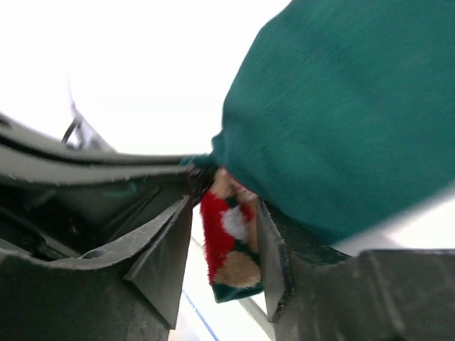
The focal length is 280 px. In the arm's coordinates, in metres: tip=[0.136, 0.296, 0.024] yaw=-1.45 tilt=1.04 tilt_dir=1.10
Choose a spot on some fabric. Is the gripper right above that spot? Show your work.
Fabric: pixel (228, 205)
Going straight down, the gripper lands at: (223, 203)
Error right in the picture ≈ 0.003 m
Error up in the picture ≈ -0.001 m
Picture right, in the arm's axes = (cos(yaw), sin(yaw)) = (cos(-1.45), sin(-1.45)) = (0.121, -0.993)
Picture up, in the arm's axes = (-sin(yaw), cos(yaw)) = (0.993, 0.121)
Move = error right × picture right + error up × picture up = 0.003 × (0.121, -0.993) + (-0.001) × (0.993, 0.121) = (-0.001, -0.003) m
Goal = tip + move = (0.136, 0.296) + (-0.001, -0.003) = (0.135, 0.293) m
Length of the move = √((-0.001)² + (-0.003)²) = 0.003 m
Lined up (within 0.02 m)? 0.003 < 0.02, so yes
